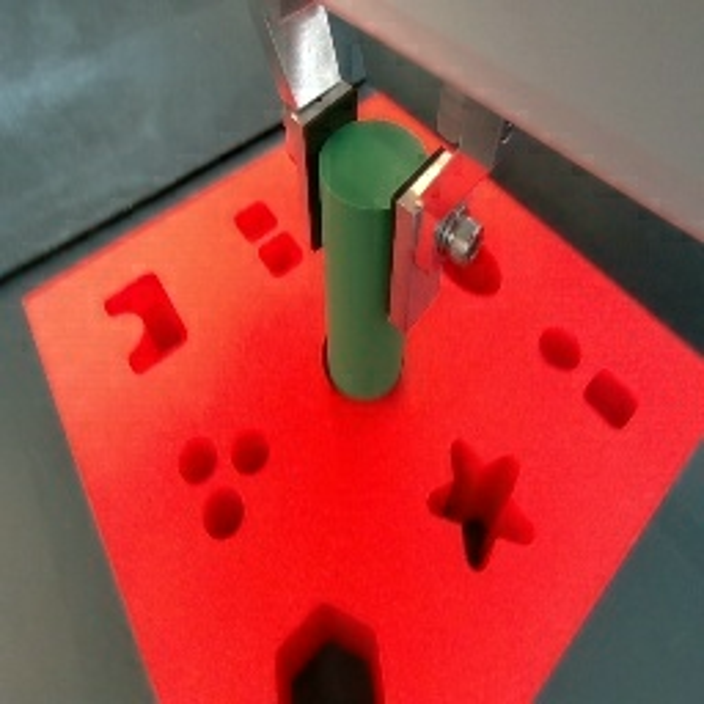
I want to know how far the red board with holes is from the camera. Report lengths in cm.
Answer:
15.1 centimeters
